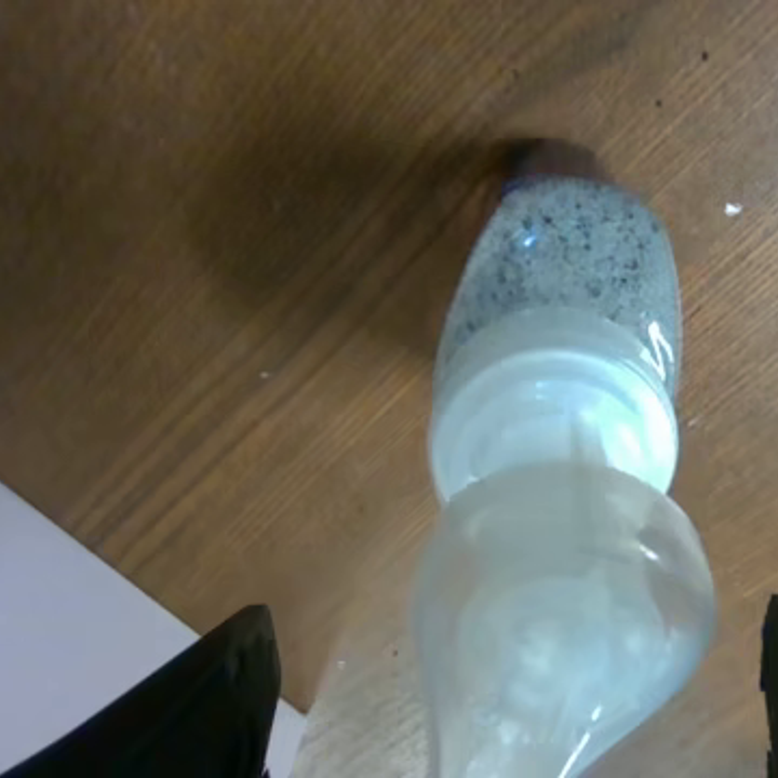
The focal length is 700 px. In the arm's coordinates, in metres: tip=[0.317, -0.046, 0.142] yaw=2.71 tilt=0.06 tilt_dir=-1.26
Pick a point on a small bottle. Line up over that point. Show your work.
Small bottle: pixel (567, 608)
Spot straight below the gripper: (493, 644)
Gap right in the image ≈ 0.008 m
Gap up in the image ≈ 0.018 m
Image right, in the arm's axes = (cos(yaw), sin(yaw)) = (cos(2.71), sin(2.71)) = (-0.908, 0.418)
Image up, in the arm's axes = (-sin(yaw), cos(yaw)) = (-0.418, -0.908)
Move = gap right × image right + gap up × image up = 0.008 × (-0.908, 0.418) + 0.018 × (-0.418, -0.908) = (-0.015, -0.013) m
Goal = tip + move = (0.317, -0.046) + (-0.015, -0.013) = (0.302, -0.059) m
Distance to move = √((-0.015)² + (-0.013)²) = 0.01985 m
Lined up before the move (within 0.02 m)? 0.01985 < 0.02, so yes
